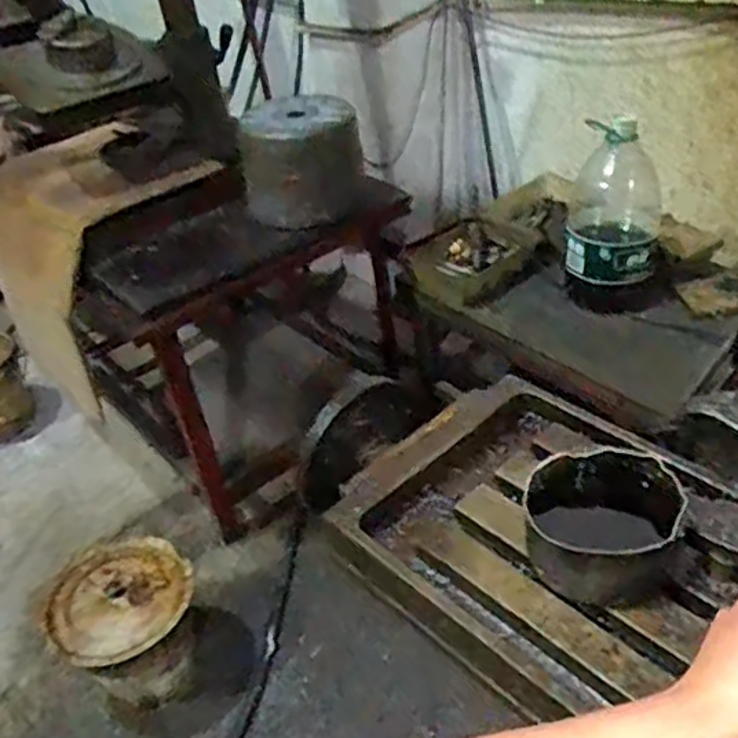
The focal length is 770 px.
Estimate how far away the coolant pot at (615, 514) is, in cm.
55.0
